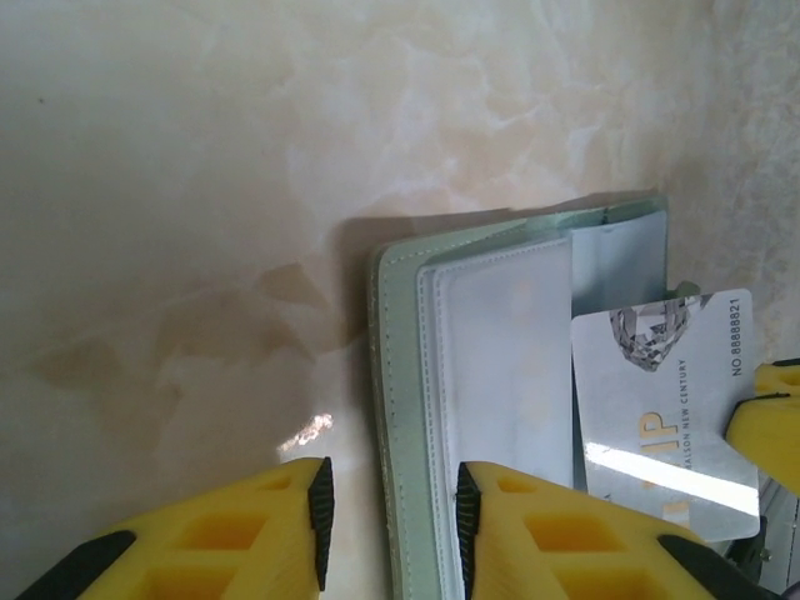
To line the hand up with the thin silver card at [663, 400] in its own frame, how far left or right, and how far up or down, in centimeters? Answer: right by 8.4 cm, then down by 2.3 cm
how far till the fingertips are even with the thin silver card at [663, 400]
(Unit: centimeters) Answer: 5.6 cm
